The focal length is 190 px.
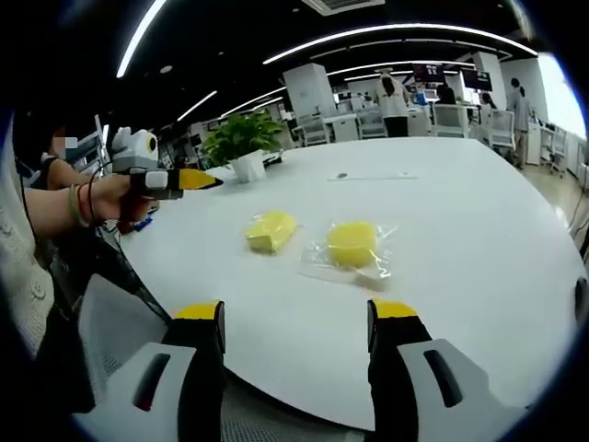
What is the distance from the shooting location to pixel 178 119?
15.798 ft

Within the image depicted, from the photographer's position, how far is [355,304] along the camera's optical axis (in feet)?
0.753

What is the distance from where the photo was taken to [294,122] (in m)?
5.086

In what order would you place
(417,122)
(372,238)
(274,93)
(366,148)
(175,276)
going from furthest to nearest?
(274,93)
(417,122)
(366,148)
(175,276)
(372,238)

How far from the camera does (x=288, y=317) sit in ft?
0.794

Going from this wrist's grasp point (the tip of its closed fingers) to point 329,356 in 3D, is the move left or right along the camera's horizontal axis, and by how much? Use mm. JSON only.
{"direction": "right", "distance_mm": 26}

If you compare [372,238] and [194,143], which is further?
[194,143]

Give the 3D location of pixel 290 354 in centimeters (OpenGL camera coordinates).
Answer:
(-0.7, -16.5, -19.2)

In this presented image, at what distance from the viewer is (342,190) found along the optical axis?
532 millimetres

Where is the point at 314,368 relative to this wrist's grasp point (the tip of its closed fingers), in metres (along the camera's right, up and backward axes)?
(0.009, -0.113, -0.041)

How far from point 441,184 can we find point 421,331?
494mm

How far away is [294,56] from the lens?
3.951 m

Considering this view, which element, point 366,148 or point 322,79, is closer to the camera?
point 366,148

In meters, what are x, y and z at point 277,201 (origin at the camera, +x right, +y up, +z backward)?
(-0.057, 0.051, -0.594)

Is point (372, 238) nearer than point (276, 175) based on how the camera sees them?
Yes

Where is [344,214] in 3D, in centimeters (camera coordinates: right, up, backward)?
(10.8, 0.9, -42.5)

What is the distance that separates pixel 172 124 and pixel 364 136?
5.718 metres

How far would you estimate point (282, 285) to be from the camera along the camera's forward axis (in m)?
0.297

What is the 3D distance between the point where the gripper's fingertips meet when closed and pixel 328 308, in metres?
0.133

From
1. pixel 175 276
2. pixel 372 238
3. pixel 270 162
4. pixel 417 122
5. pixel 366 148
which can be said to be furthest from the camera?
pixel 417 122

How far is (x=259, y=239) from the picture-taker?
0.377 meters

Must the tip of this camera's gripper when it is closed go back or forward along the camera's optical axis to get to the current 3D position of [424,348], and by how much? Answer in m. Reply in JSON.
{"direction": "back", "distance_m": 0.078}

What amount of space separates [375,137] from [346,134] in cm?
48.1

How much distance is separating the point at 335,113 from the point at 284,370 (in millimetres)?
6032

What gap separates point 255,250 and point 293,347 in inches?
9.40

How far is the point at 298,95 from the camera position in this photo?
4.977 m

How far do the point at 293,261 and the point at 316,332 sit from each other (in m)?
0.151
